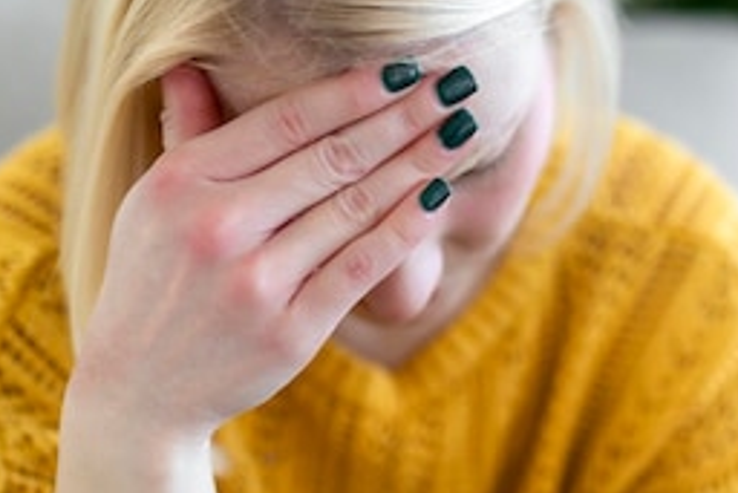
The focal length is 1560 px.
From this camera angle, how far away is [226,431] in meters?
0.96

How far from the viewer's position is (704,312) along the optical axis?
3.17ft

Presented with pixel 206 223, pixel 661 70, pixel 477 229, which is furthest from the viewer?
pixel 661 70

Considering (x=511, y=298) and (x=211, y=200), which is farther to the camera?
(x=511, y=298)

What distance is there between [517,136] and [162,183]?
0.63 ft

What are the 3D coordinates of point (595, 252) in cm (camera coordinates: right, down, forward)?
(14, 0, 99)

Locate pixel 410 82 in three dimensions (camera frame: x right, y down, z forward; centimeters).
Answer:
(2, -8, 72)

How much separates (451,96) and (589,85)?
0.74ft

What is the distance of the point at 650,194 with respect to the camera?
3.29 ft

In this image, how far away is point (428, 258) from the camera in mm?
819

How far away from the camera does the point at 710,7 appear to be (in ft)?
7.61

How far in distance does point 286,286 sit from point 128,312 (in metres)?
0.08

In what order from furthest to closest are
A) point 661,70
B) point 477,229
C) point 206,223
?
1. point 661,70
2. point 477,229
3. point 206,223

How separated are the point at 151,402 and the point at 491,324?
0.29 metres

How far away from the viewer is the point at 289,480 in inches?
38.6

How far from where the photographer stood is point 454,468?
986 millimetres

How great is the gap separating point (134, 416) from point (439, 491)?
0.96 feet

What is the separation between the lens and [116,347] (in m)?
0.75

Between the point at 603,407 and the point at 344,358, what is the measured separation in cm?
17

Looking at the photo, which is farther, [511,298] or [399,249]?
[511,298]

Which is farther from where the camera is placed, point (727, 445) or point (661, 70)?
point (661, 70)

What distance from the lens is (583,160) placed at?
95 cm

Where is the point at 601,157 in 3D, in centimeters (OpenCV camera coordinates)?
(14, -5, 94)
